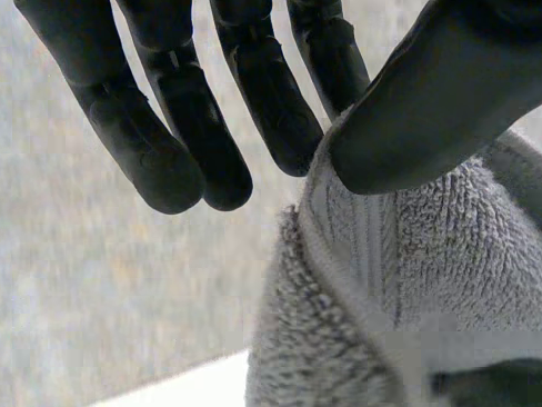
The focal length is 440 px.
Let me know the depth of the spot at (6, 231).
about 50.5 cm

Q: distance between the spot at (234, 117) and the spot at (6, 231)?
about 28.9 cm

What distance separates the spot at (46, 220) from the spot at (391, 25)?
about 47.5 cm

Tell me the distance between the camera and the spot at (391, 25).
about 53.9 cm

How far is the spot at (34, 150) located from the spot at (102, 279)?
about 16.5 cm

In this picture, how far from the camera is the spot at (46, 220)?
about 51.1 cm

